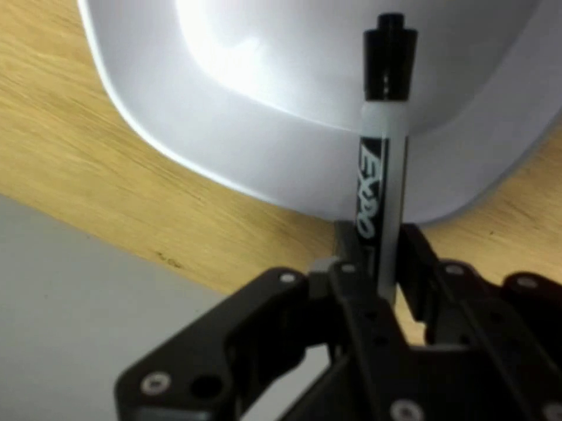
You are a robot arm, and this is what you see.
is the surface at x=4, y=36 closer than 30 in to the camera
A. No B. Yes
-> B
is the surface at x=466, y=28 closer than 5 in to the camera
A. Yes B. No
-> B
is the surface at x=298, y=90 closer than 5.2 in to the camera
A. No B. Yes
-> A
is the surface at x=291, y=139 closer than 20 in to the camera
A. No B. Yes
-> B
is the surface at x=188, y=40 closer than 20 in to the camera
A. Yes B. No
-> A
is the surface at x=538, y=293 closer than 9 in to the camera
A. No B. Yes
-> B
